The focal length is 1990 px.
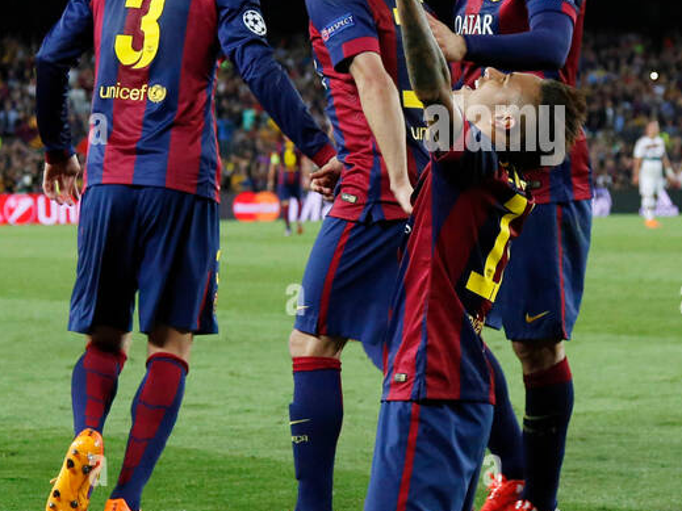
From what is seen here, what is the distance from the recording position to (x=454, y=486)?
5613mm

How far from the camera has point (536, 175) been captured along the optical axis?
576cm

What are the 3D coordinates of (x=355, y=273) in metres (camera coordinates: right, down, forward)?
(0.05, 0.06, 6.60)

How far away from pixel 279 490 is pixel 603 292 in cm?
1145

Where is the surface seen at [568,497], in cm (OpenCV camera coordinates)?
(89, 95, 779)

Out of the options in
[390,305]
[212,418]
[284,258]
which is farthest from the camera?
[284,258]

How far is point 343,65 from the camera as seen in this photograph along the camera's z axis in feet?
20.4

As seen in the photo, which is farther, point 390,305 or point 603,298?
point 603,298

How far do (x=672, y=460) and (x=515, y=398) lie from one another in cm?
287

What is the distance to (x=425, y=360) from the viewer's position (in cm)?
556

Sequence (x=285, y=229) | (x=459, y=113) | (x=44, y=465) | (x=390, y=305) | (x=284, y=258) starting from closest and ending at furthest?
(x=459, y=113) → (x=390, y=305) → (x=44, y=465) → (x=284, y=258) → (x=285, y=229)

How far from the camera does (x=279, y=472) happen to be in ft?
28.1

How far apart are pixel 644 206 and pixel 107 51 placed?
102 ft

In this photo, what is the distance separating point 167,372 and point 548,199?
1.47 meters

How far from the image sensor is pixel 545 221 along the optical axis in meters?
6.96

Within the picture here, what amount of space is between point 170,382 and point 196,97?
1.01 m

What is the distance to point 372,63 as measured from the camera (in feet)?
20.0

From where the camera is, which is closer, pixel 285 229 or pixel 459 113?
pixel 459 113

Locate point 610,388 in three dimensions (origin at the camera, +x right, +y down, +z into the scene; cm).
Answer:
(158, 78, 1165)

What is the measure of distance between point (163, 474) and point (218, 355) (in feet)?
16.9

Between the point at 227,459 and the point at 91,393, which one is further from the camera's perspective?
the point at 227,459

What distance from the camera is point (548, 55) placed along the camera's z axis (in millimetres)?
6186

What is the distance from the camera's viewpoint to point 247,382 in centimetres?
1206
